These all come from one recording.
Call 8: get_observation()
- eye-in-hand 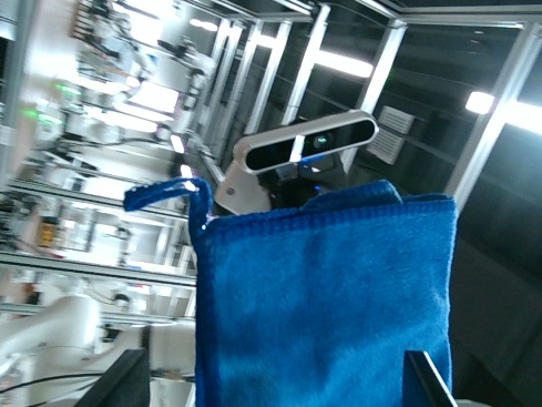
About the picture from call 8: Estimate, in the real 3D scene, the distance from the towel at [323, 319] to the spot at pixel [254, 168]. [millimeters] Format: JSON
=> {"value_mm": 124}
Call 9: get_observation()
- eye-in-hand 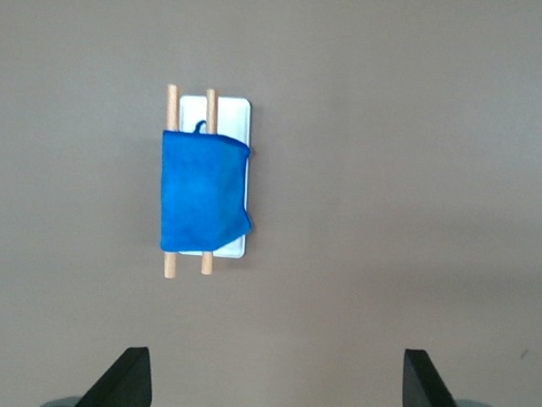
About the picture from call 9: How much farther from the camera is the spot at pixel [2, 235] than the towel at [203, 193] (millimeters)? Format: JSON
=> {"value_mm": 172}
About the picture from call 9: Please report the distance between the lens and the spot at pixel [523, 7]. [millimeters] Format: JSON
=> {"value_mm": 586}
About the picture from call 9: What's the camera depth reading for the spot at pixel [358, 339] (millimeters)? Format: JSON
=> {"value_mm": 662}
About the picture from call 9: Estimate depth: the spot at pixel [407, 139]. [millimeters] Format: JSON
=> {"value_mm": 625}
